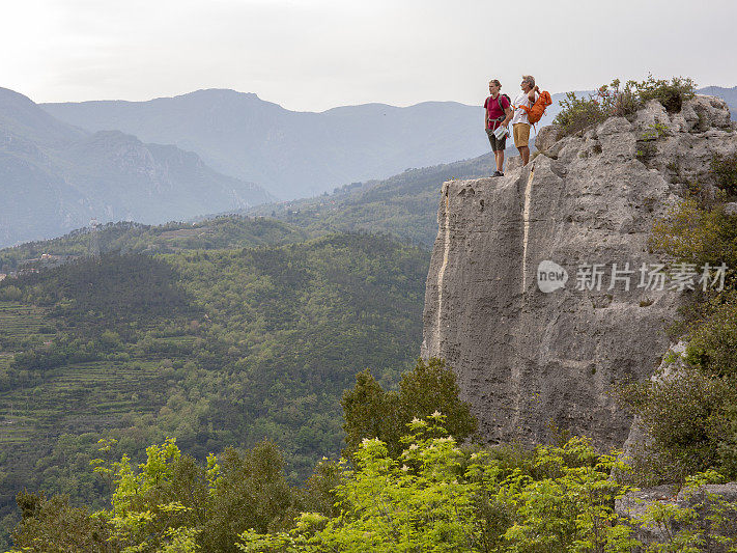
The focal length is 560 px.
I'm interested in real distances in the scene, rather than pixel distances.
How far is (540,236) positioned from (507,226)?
95cm

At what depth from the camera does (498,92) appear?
15894 mm

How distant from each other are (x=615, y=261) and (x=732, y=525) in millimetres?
6825

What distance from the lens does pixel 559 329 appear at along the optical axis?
13.8m

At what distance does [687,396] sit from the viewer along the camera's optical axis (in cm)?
938

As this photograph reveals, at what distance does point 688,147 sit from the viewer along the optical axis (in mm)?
13953

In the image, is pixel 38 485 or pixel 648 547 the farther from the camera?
pixel 38 485

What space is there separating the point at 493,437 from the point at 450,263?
5.00 metres

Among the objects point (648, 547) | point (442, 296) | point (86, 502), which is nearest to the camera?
point (648, 547)

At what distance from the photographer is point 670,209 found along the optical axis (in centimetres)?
1280

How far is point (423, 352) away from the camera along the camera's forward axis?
18.3 meters

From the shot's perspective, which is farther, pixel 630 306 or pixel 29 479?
pixel 29 479

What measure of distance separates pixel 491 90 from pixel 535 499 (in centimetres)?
1135

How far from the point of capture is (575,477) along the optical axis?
957 cm

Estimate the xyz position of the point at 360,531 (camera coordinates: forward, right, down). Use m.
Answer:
(7.99, -0.12, 3.65)

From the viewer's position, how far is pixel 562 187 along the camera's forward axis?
14.4 meters

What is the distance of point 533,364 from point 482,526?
246 inches

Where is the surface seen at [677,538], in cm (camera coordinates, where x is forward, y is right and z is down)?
(682, 371, 315)

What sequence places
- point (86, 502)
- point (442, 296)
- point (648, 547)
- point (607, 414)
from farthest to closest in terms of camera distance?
point (86, 502) → point (442, 296) → point (607, 414) → point (648, 547)

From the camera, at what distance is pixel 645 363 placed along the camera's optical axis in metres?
12.3

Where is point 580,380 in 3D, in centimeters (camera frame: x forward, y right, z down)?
(1320, 496, 242)

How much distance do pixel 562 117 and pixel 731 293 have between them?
7.31 m

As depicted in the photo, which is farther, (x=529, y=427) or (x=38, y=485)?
(x=38, y=485)
